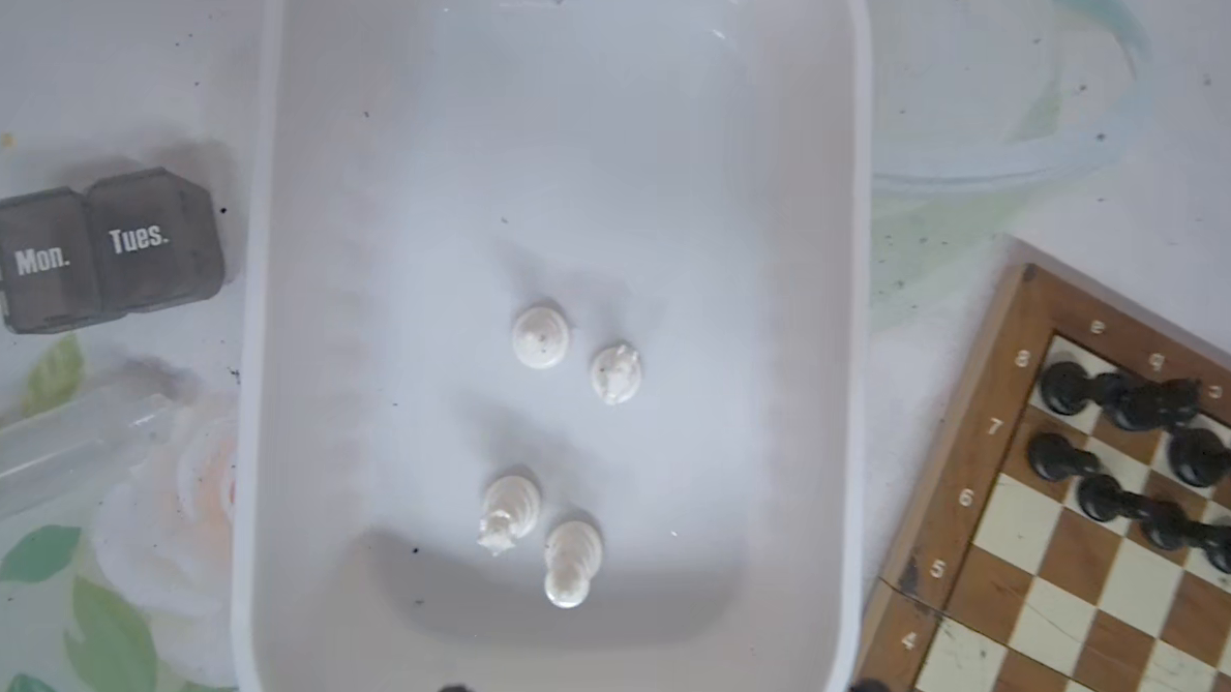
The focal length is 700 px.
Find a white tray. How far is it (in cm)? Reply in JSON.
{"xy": [557, 55], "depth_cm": 25.0}
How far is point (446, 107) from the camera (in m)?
0.246
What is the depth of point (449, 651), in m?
0.236
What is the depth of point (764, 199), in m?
0.253
